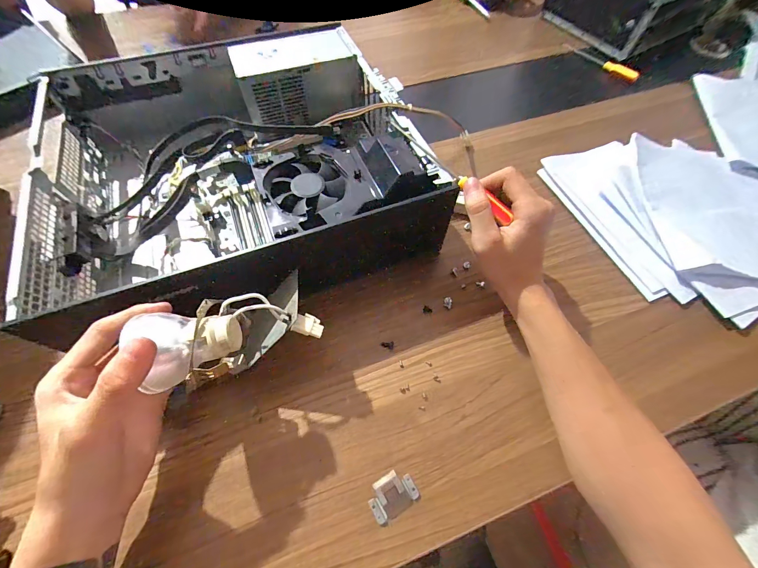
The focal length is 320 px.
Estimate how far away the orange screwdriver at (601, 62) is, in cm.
61.8
